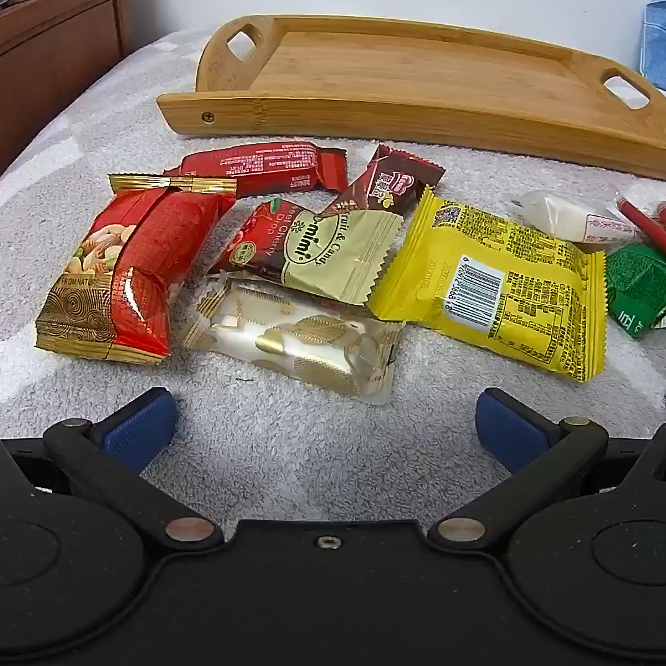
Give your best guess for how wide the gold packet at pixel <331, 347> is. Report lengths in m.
That'd be about 0.027 m.
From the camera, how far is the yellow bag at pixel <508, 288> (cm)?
About 16.7 cm.
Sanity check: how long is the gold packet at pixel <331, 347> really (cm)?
Best guess, 7.3 cm.
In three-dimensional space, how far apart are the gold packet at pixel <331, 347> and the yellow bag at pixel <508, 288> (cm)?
Roughly 7.1 cm in a straight line.
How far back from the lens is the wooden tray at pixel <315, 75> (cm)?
32.9 cm from the camera.
